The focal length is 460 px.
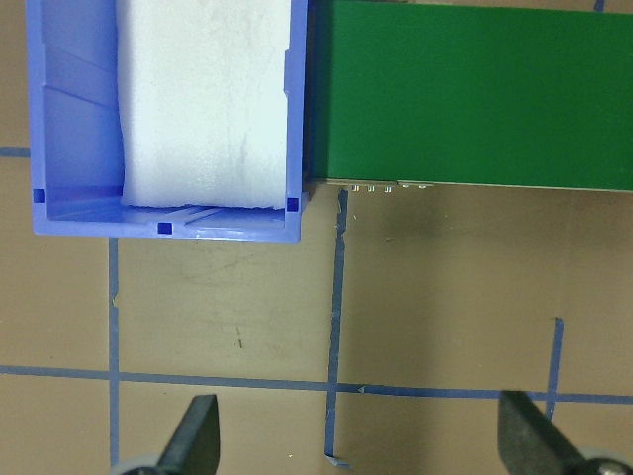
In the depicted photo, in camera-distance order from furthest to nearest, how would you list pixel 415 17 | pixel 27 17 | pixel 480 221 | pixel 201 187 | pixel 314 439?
pixel 314 439
pixel 480 221
pixel 201 187
pixel 415 17
pixel 27 17

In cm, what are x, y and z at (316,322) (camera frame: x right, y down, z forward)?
(-0.3, 8.9, 49.3)

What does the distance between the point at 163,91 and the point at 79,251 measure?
195mm

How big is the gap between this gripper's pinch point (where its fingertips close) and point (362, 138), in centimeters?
27.6

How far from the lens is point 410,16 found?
1.252ft

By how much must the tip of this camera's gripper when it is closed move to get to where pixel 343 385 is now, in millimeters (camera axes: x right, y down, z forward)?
(14, 102, 341)

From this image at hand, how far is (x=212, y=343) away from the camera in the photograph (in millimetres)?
497

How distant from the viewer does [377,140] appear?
0.394 meters

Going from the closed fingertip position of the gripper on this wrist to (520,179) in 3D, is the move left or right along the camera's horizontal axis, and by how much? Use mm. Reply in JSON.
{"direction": "right", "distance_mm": 161}

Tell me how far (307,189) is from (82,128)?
0.194 meters

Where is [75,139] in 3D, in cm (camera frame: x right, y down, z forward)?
(-19.9, -8.2, 37.4)

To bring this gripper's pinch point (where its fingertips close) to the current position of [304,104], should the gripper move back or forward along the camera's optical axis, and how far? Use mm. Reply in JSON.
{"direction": "forward", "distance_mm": 174}

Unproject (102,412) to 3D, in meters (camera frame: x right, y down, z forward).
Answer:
(-0.241, 0.192, 0.509)

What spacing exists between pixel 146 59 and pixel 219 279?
0.225m

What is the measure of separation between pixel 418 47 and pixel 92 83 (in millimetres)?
281

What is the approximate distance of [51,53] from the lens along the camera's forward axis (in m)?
0.339

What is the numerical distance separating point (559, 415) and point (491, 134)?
32.5 centimetres

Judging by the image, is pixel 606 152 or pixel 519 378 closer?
pixel 606 152

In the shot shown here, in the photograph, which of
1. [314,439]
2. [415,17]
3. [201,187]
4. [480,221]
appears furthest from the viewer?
[314,439]

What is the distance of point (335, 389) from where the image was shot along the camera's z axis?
50.1 cm

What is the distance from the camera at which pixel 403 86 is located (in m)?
0.389

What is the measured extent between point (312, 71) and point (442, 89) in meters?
0.112

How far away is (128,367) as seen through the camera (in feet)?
1.648

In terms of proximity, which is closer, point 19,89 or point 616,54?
point 616,54

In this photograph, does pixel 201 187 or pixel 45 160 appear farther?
pixel 201 187

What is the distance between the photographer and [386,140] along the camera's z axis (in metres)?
0.394

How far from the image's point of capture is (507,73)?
386 mm
